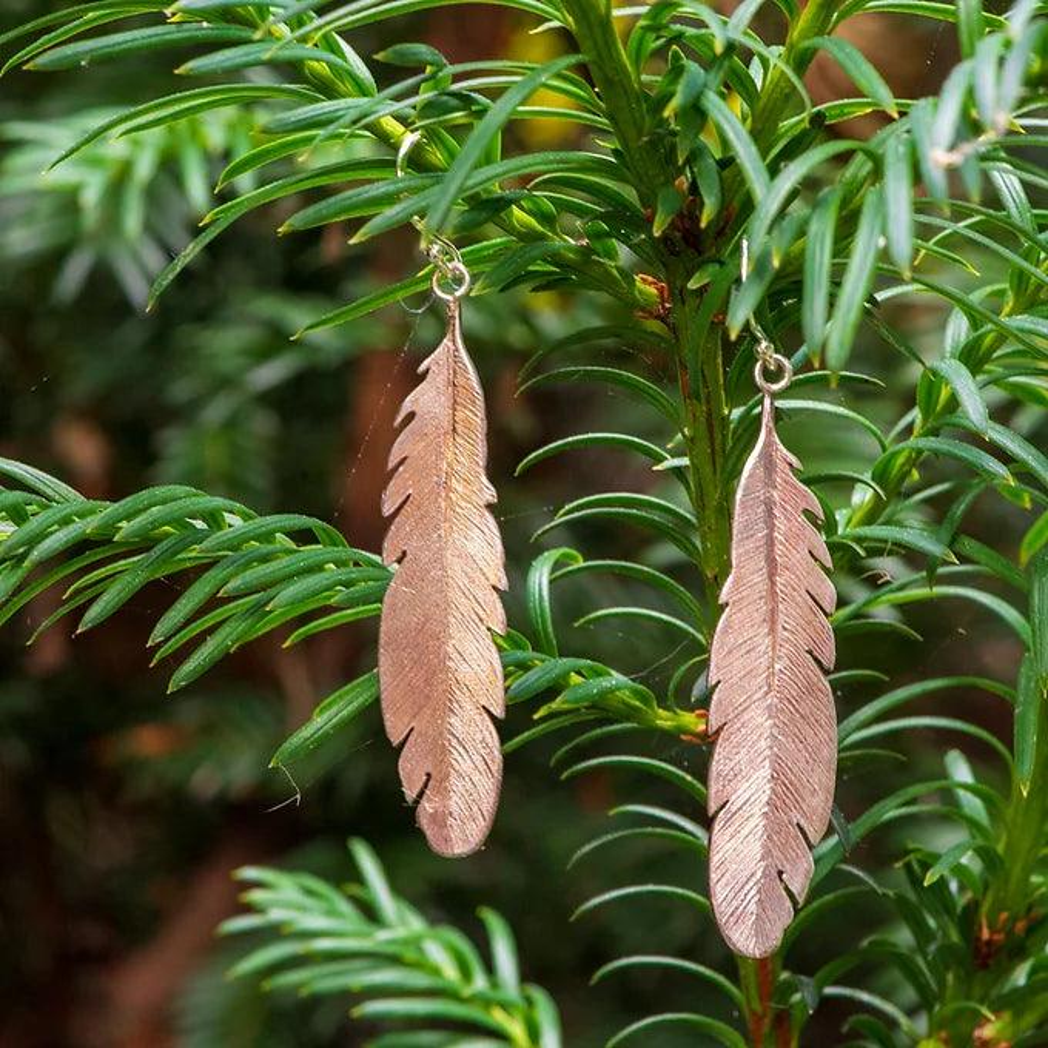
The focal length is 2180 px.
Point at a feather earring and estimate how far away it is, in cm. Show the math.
Location: (441, 591)
Endpoints: (398, 159), (447, 849)
Size in pixels = sqrt((447 - 398)**2 + (849 - 159)**2) = 692 px
Real size ~ 7.6 cm
Depth = focal length * real size / size in pixels = 2180 * 7.6 / 692 = 23.9 cm
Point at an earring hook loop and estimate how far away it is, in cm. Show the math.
Location: (433, 242)
Endpoints: (401, 139), (456, 299)
Size in pixels = sqrt((456 - 401)**2 + (299 - 139)**2) = 169 px
Real size ~ 2.0 cm
Depth = focal length * real size / size in pixels = 2180 * 2.0 / 169 = 25.8 cm
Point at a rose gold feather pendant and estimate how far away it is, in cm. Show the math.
Location: (769, 700)
Endpoints: (760, 954), (783, 362)
Size in pixels = sqrt((783 - 760)**2 + (954 - 362)**2) = 592 px
Real size ~ 6.3 cm
Depth = focal length * real size / size in pixels = 2180 * 6.3 / 592 = 23.2 cm
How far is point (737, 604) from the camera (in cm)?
23.4
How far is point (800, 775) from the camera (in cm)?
23.4
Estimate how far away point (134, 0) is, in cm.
24.6
